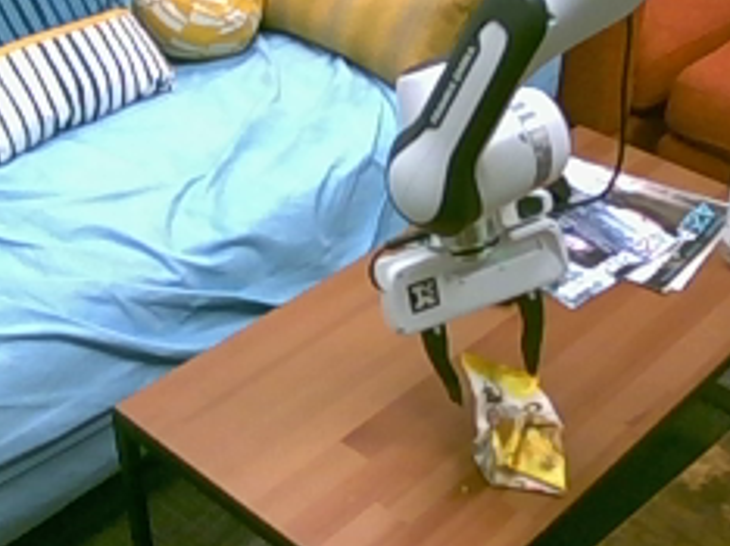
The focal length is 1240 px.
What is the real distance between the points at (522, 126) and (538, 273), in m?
0.216
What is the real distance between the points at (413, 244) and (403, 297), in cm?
5.3
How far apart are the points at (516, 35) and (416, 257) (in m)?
0.321
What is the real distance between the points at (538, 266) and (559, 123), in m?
0.195
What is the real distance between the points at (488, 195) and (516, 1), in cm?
18.5
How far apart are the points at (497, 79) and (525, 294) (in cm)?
35.0
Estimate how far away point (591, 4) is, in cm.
93.2
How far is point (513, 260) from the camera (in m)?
1.241
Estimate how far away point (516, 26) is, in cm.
94.1
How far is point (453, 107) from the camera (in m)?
1.005
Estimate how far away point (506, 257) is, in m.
1.240
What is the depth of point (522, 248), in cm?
124.4
